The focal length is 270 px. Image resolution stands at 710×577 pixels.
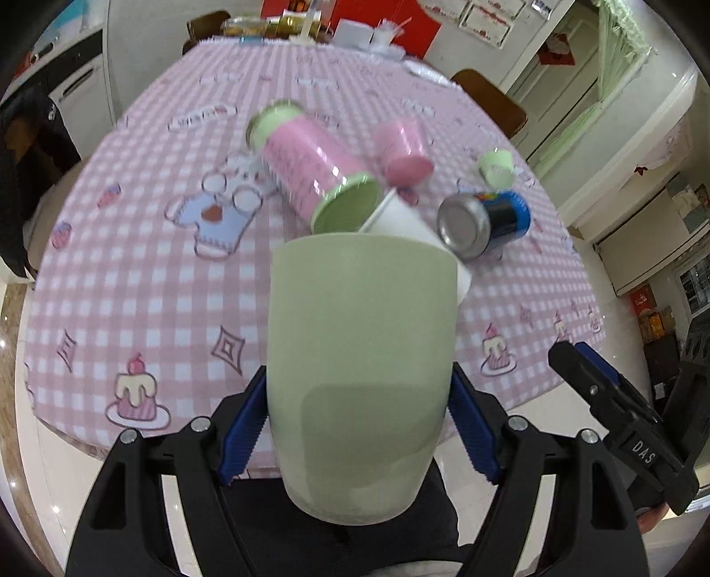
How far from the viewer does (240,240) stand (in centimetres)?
20.3

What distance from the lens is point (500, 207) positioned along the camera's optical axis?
235 mm

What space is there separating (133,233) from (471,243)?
12.12 inches

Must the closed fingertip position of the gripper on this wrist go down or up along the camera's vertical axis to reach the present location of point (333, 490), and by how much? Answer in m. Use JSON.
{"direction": "down", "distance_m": 0.038}

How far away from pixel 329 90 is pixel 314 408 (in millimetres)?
486

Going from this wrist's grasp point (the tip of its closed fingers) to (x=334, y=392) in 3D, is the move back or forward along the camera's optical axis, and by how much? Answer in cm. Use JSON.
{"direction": "back", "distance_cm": 5.0}

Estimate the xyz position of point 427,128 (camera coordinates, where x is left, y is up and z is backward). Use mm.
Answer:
(-123, 298, -407)

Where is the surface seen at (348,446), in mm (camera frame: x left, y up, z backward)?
(3, -49, -81)

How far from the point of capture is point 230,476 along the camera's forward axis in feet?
0.203

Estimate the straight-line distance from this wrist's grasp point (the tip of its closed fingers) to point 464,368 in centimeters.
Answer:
13.2

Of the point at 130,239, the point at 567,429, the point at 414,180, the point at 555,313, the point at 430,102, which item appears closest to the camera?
the point at 130,239

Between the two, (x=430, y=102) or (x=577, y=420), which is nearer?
(x=430, y=102)

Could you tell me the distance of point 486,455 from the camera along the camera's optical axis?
0.067m

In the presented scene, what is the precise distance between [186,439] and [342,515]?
6.9cm

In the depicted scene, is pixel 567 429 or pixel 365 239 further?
pixel 567 429

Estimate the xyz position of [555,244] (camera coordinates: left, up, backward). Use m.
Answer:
(-0.356, 0.095, -0.391)

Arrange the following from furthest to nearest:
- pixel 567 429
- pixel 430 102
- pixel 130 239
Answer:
pixel 567 429 > pixel 430 102 > pixel 130 239

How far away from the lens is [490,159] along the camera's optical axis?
1.156 ft

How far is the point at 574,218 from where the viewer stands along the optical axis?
1793 millimetres

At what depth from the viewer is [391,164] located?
0.262m

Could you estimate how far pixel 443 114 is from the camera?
0.475 m

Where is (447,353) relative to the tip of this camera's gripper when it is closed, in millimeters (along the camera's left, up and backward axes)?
(-33, 14, 36)

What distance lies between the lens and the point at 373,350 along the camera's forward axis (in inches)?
3.16

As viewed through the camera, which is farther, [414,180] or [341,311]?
[414,180]

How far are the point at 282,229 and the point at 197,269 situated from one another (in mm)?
79

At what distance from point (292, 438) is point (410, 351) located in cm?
5.2

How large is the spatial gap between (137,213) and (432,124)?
487 mm
